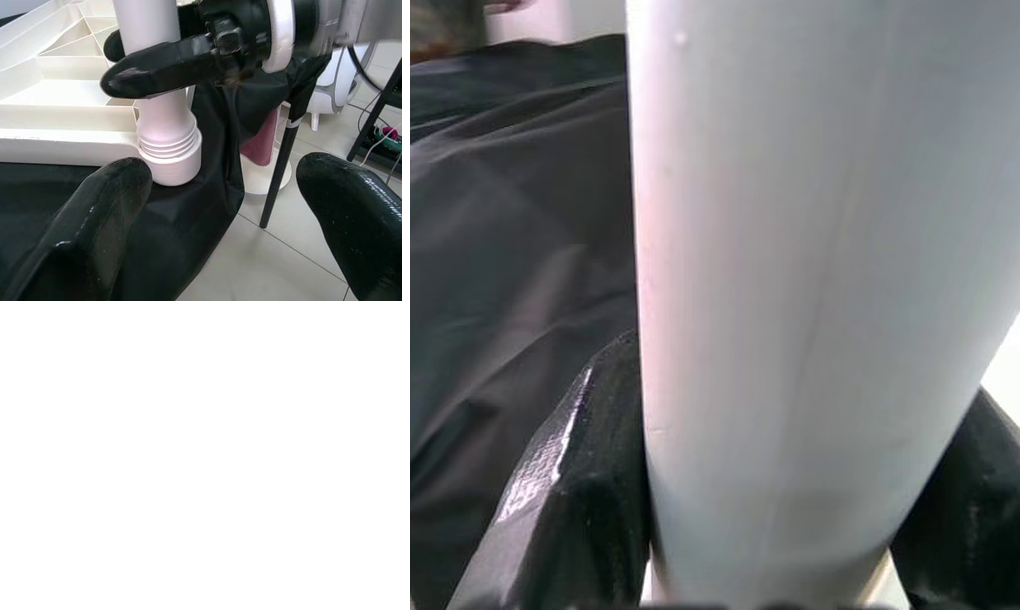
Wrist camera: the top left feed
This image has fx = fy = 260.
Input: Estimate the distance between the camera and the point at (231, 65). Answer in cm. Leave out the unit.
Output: 13.2
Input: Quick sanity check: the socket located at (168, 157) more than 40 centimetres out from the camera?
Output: No
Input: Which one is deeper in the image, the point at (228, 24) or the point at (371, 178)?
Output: point at (228, 24)
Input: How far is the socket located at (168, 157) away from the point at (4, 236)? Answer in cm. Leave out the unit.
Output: 11.4
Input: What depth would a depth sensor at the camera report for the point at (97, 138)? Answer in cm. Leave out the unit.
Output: 18.7
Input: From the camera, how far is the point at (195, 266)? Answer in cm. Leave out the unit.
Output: 18.9
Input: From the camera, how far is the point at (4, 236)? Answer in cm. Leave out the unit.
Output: 15.9
